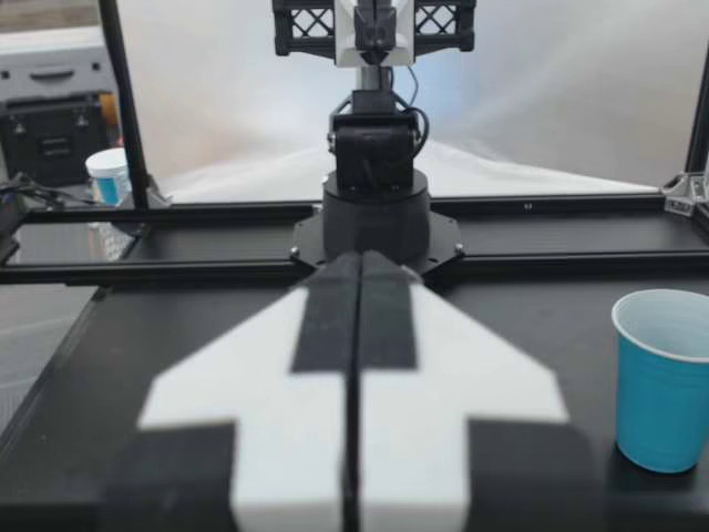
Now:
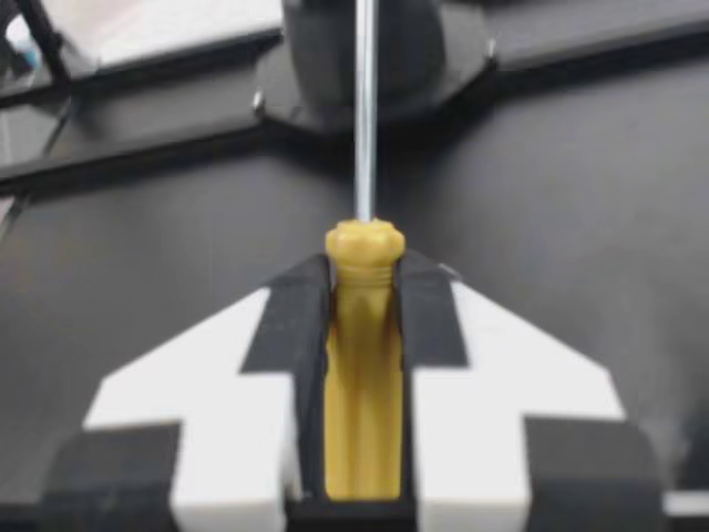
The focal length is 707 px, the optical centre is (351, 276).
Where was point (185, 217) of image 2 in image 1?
[229, 321]
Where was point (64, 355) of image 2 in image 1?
[137, 395]
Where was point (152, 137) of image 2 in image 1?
[210, 262]
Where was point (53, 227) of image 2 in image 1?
[129, 312]
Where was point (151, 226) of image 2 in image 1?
[203, 323]
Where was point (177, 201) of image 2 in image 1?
[224, 309]
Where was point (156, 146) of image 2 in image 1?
[212, 269]
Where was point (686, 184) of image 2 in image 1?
[575, 355]
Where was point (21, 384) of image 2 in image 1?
[105, 408]
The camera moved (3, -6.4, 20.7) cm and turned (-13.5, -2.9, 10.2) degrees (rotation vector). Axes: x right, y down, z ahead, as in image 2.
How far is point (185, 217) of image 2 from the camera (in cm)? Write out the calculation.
Same point in image 1: (229, 321)
Lens distortion: small
Corrected for the turn = (229, 321) rotated by (13.5, 2.9, -10.2) degrees = (260, 172)
Shift in x = 260 - 185 = 75 px
Pixels from centre = 260 - 351 = -91 px
Depth = (focal length × move right - pixels from centre × move ahead) / shift = (707 × 3 - (-91) × 20.7) / 75 = (2121 - (-1883.7)) / 75 = 4004.7 / 75 = 53.4 cm
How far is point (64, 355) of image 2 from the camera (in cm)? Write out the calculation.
Same point in image 1: (137, 395)
Lens distortion: small
Corrected for the turn = (137, 395) rotated by (13.5, 2.9, -10.2) degrees = (188, 259)
Shift in x = 188 - 64 = 124 px
Pixels from centre = 188 - 351 = -163 px
Depth = (focal length × move right - pixels from centre × move ahead) / shift = (707 × 3 - (-163) × 20.7) / 124 = (2121 - (-3374.1)) / 124 = 5495.1 / 124 = 44.3 cm
